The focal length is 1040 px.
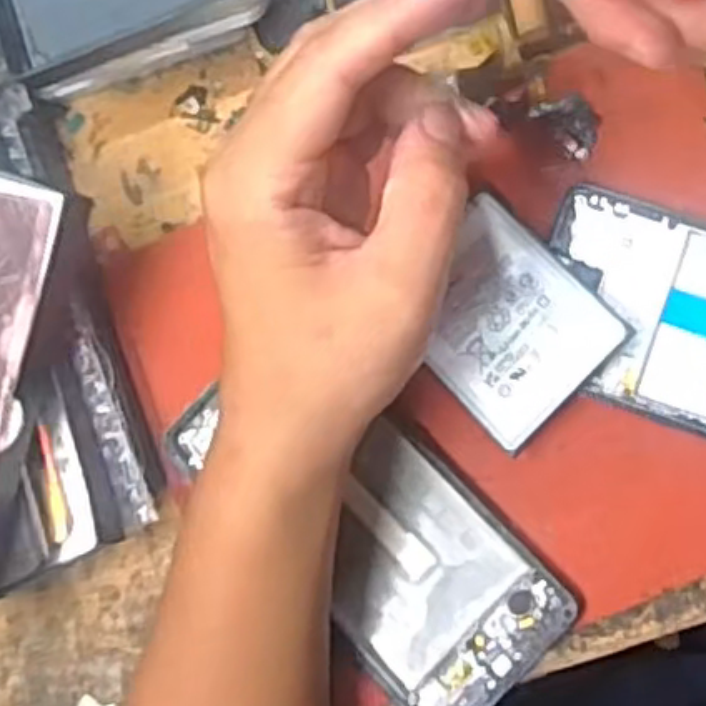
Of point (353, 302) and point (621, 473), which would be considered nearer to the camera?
point (353, 302)

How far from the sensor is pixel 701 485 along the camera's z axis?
363mm

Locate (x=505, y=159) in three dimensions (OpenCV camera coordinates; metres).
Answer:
(0.060, -0.076, 0.399)

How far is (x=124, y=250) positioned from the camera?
447 millimetres

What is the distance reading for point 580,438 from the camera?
375 millimetres

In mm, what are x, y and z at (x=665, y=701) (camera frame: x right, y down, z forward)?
(161, 179, 516)

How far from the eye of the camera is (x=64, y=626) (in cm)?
43.3

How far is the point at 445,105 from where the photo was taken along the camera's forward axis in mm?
313

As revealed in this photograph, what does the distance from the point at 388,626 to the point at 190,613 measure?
3.31 inches

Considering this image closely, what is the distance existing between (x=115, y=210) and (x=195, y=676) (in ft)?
0.659

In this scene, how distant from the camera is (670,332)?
1.206 feet

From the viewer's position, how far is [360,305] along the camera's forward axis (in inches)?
11.61

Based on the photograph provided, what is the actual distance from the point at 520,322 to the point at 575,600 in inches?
4.05

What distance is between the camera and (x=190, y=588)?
338 millimetres

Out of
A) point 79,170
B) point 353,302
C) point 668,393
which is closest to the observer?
point 353,302

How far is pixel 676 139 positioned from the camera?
1.235ft

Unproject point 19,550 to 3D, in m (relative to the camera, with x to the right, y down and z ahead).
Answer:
(-0.118, 0.071, 0.399)

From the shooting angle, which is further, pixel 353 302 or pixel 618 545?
pixel 618 545

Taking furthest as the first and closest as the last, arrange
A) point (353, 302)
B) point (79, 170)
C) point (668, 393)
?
point (79, 170) → point (668, 393) → point (353, 302)

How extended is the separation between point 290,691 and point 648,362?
168 mm

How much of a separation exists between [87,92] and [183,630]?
238mm

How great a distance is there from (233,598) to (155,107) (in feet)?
0.714

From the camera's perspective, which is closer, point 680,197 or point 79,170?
point 680,197
